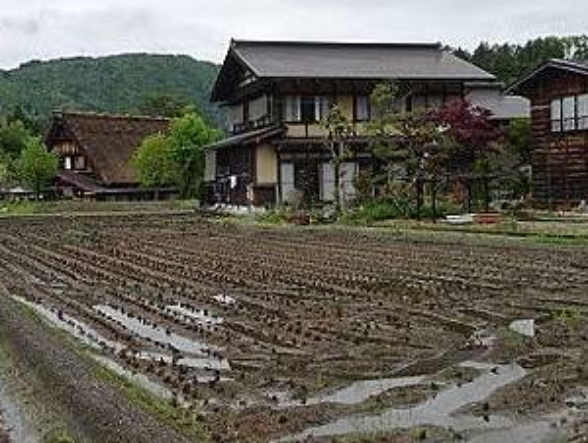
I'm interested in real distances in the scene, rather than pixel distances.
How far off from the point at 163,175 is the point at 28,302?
32914 millimetres

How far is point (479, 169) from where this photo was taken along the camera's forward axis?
27.0 meters

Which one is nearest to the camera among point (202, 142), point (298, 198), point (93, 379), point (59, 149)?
point (93, 379)

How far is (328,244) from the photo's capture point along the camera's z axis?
1830 centimetres

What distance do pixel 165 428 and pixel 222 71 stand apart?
32.8 meters

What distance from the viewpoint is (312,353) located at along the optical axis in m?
6.99

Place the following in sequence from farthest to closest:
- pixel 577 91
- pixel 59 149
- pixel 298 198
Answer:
pixel 59 149 → pixel 298 198 → pixel 577 91

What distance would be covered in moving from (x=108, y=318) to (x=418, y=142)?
54.3 ft

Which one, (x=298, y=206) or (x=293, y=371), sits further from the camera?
(x=298, y=206)

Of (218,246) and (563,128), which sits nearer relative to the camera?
(218,246)

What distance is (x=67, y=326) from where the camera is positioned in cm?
851

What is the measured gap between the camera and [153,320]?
29.2 feet

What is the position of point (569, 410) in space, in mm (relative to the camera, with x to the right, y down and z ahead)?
(1741, 1198, 5226)

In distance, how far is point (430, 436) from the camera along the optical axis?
15.6 ft

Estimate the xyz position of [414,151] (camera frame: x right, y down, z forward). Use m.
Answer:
(3.63, -2.12, 24.37)

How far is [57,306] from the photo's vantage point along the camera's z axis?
988 centimetres

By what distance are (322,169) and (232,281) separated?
2005 centimetres

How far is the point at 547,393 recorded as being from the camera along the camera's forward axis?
5.64 metres

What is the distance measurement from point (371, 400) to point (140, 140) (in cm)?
4836

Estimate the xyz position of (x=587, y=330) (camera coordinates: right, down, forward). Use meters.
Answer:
(2.77, 1.03, 7.79)

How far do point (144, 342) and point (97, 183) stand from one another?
141 feet

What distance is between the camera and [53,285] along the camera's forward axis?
11928mm

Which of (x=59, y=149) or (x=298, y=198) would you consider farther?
(x=59, y=149)
